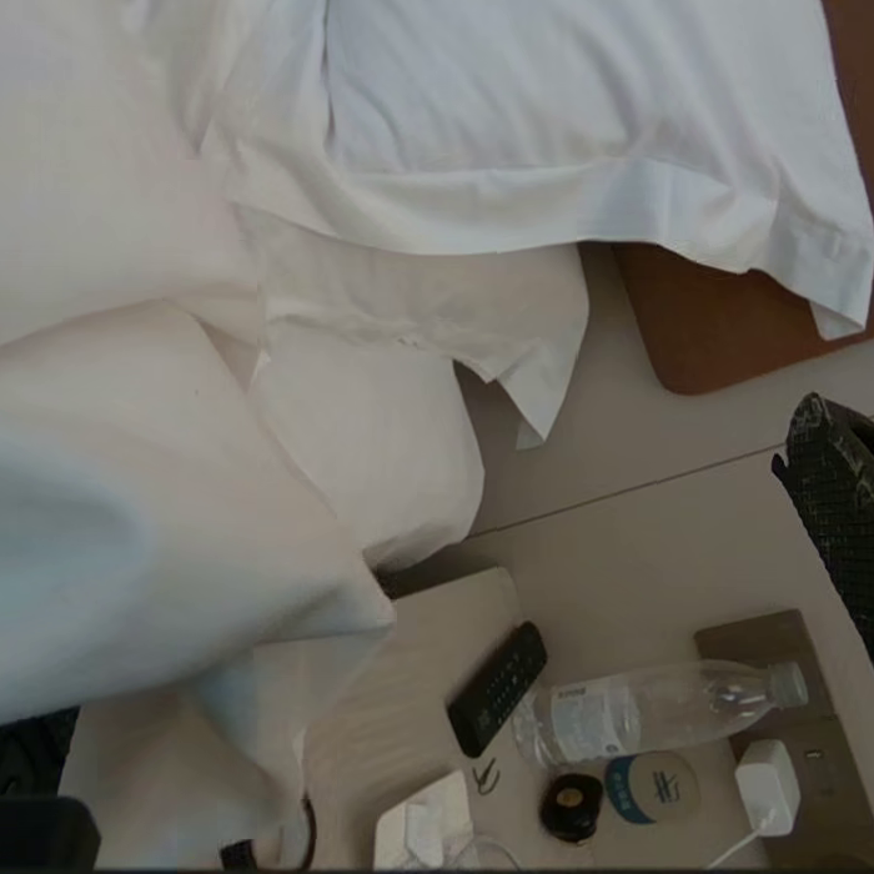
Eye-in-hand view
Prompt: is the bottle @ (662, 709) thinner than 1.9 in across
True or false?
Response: False

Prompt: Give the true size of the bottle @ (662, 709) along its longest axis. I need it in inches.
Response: I'd put the bottle @ (662, 709) at 9.7 in.

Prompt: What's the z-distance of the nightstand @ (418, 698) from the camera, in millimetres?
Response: 609 mm.

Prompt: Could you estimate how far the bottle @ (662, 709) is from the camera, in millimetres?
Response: The camera is 650 mm from the bottle @ (662, 709).

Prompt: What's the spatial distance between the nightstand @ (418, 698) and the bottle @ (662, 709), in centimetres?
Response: That's roughly 20.3 cm.

